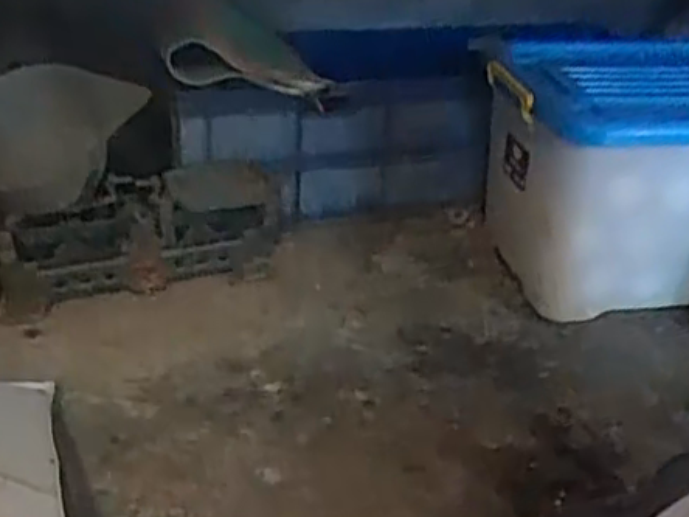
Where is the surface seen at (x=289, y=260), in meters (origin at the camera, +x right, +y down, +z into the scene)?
(-0.095, 0.003, 1.637)

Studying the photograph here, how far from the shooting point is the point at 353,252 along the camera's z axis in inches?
67.55

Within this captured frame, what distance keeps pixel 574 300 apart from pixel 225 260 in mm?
581

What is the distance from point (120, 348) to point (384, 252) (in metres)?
0.56

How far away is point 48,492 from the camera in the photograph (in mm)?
1018

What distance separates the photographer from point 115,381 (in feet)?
4.33

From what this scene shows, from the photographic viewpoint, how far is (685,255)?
1458mm

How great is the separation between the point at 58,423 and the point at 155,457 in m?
0.13

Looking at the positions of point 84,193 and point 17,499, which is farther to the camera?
point 84,193

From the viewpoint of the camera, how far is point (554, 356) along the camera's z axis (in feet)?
4.73

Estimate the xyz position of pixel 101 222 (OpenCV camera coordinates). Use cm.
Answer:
(-37.9, -5.5, 148.3)

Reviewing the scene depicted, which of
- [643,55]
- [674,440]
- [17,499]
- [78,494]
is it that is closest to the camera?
[17,499]

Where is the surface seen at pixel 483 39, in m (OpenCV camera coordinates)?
(0.292, -0.460, 1.987)

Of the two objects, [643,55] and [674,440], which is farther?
[643,55]

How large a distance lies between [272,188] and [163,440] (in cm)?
55.4

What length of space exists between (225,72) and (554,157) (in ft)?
1.91

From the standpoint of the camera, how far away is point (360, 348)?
1.42 meters

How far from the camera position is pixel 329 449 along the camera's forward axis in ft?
3.98

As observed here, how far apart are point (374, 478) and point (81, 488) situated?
0.36 meters

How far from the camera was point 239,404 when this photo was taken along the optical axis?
1.31m

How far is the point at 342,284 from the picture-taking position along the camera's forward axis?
166.4 centimetres

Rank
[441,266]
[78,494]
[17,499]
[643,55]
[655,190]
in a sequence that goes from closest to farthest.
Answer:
[17,499]
[78,494]
[655,190]
[643,55]
[441,266]
